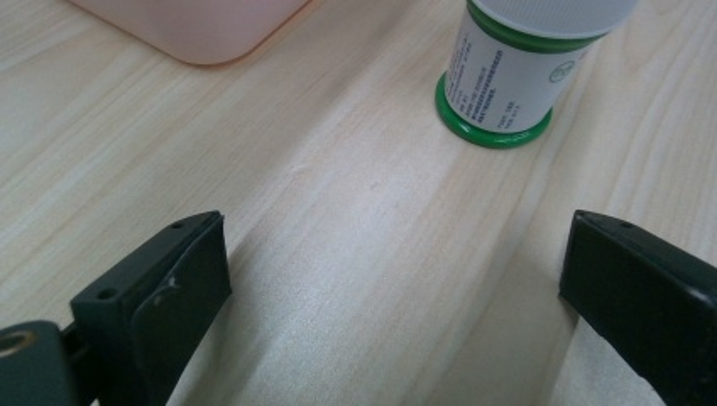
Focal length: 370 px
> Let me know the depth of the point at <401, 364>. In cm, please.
about 9.1 cm
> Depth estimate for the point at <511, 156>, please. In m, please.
about 0.120 m
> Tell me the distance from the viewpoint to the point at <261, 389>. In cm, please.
about 8.8 cm
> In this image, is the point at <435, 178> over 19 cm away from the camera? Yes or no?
no
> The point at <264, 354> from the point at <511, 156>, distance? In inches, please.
about 3.8 in
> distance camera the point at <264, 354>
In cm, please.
about 9.2 cm
